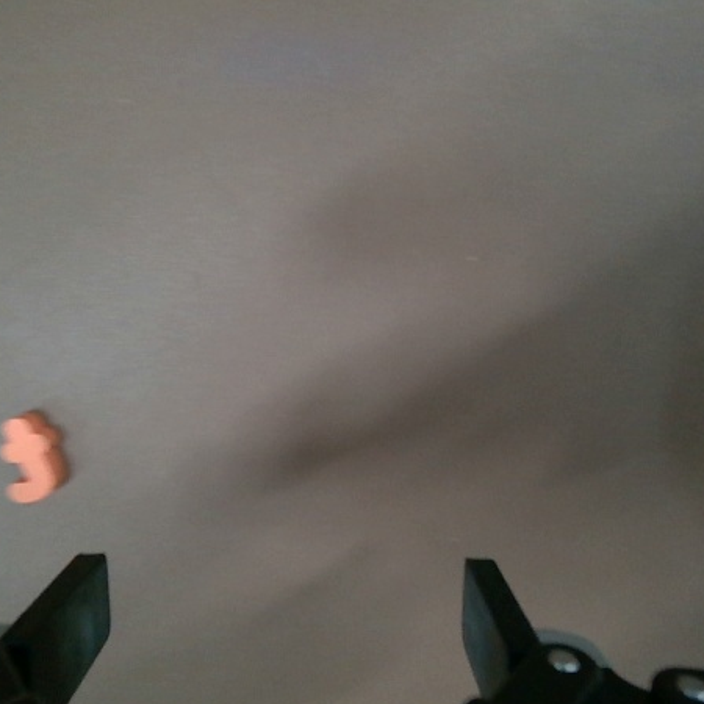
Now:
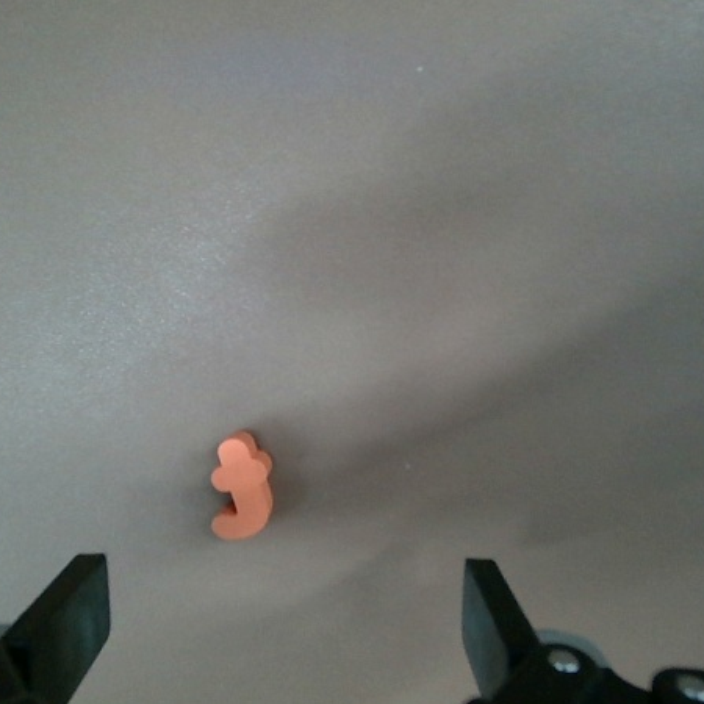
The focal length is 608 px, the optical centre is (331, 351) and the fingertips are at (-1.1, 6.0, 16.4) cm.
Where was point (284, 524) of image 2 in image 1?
[75, 489]
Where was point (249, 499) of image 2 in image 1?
[38, 468]
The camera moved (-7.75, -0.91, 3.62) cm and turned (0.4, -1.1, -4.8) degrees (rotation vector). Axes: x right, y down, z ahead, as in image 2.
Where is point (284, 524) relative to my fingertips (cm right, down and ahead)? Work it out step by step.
Same point in image 1: (75, 489)
Lens distortion: small
Corrected for the turn = (75, 489) rotated by (-0.4, 1.1, 4.8) degrees = (78, 471)
Shift in x = 78 - 284 = -206 px
Pixels from centre = 78 - 331 = -253 px
Depth = (focal length · move right - pixels from centre · move ahead) / shift = (608 · (-7.75) - (-253) · 3.62) / (-206) = (-4712 - (-915.86)) / (-206) = -3796.14 / (-206) = 18.4 cm
Right of the camera = (x - centre x) · depth / focal length = (284 - 331) · 18.4 / 608 = -1.4 cm
Down from the camera = (y - centre y) · depth / focal length = (524 - 351) · 18.4 / 608 = 5.2 cm
Offset = (right, down, depth) - fingertips = (-1.4, 5.2, 18.4) - (-1.1, 6.0, 16.4) = (-0.3, -0.8, 2.0) cm
If I closed now, would that point be between the fingertips? no
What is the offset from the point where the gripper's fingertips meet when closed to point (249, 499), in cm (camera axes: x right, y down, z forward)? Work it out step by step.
Same point in image 1: (38, 468)
Lens distortion: small
Corrected for the turn = (38, 468) rotated by (-0.4, 1.1, 4.8) degrees = (43, 447)
Shift in x = 43 - 249 = -206 px
Pixels from centre = 43 - 331 = -288 px
Depth = (focal length · move right - pixels from centre · move ahead) / shift = (608 · (-7.75) - (-288) · 3.62) / (-206) = (-4712 - (-1042.56)) / (-206) = -3669.44 / (-206) = 17.8 cm
Right of the camera = (x - centre x) · depth / focal length = (249 - 331) · 17.8 / 608 = -2.4 cm
Down from the camera = (y - centre y) · depth / focal length = (499 - 351) · 17.8 / 608 = 4.3 cm
Offset = (right, down, depth) - fingertips = (-2.4, 4.3, 17.8) - (-1.1, 6.0, 16.4) = (-1.3, -1.7, 1.4) cm
If I closed now, would that point be between the fingertips? no
